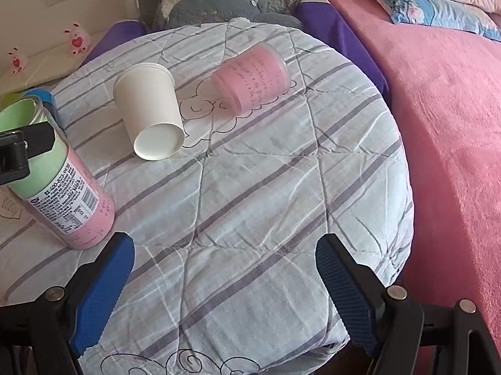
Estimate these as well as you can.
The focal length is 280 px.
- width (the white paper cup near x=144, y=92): 6 cm
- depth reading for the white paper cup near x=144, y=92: 27 cm
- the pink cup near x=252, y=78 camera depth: 27 cm
